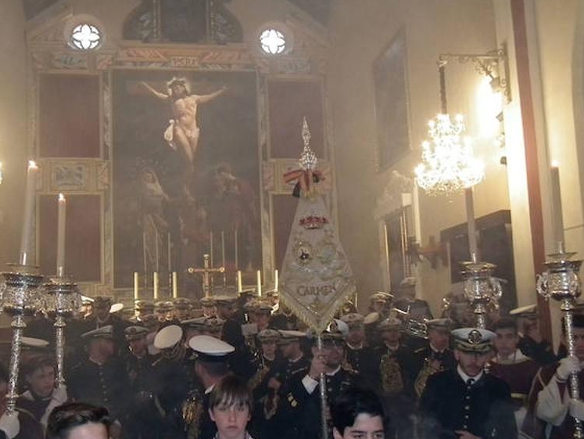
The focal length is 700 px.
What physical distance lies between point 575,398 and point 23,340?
3.64 meters

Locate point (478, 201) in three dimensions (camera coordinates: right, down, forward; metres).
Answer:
(2.75, -0.26, 10.53)

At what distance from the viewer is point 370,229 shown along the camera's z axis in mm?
15539

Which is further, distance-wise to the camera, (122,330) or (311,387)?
(122,330)

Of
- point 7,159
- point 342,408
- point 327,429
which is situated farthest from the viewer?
point 7,159

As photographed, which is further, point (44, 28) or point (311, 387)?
point (44, 28)

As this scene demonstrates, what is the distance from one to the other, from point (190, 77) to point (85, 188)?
389 cm

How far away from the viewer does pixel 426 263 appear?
1215 cm

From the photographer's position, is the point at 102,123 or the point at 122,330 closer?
the point at 122,330

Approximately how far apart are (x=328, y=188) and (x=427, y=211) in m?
5.62

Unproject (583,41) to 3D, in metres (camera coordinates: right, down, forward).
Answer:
(3.14, -1.92, 7.84)

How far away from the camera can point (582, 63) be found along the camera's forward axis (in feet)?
25.7

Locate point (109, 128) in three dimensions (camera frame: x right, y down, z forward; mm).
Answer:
(-4546, -2250, 17283)

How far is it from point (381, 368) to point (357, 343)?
434 mm

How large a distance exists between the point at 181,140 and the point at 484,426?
13816 millimetres

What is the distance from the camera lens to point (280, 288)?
466cm

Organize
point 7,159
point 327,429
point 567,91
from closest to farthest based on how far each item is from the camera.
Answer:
1. point 327,429
2. point 567,91
3. point 7,159

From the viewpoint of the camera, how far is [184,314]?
1025 centimetres

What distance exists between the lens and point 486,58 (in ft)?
30.3

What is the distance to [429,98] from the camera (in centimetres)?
1242

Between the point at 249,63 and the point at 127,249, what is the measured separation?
5.75 metres

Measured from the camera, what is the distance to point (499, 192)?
9.65 metres

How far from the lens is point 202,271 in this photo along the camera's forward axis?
1488 cm
